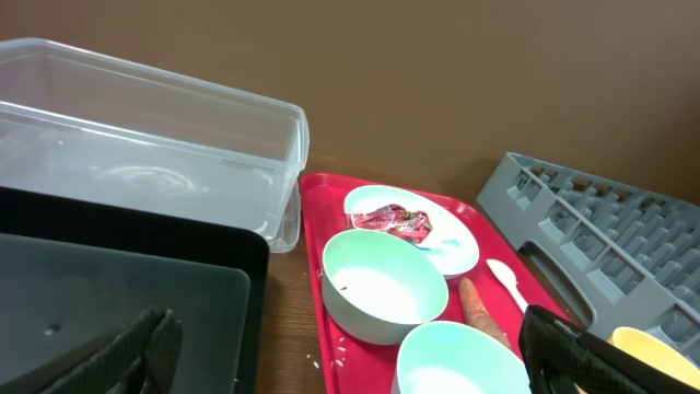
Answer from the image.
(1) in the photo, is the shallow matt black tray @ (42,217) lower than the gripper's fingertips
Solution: no
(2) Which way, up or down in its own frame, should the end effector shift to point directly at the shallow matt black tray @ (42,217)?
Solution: down
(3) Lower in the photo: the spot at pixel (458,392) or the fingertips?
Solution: the spot at pixel (458,392)
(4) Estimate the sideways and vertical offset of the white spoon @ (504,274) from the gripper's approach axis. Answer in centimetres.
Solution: right 19.8, down 21.5
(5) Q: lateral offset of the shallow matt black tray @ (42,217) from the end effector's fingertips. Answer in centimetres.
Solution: left 25.3
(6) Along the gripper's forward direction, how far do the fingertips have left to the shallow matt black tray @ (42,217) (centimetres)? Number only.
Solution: 18.0
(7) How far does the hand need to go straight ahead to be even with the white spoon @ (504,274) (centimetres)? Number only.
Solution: 29.5
